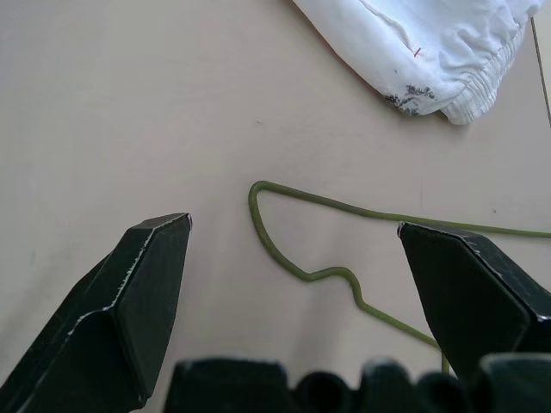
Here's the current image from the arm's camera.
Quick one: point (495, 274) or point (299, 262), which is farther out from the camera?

I think point (299, 262).

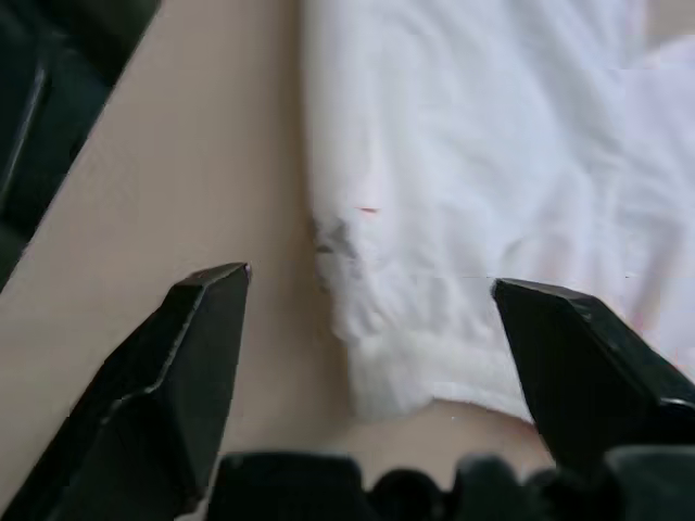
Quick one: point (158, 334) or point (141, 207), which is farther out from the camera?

I think point (141, 207).

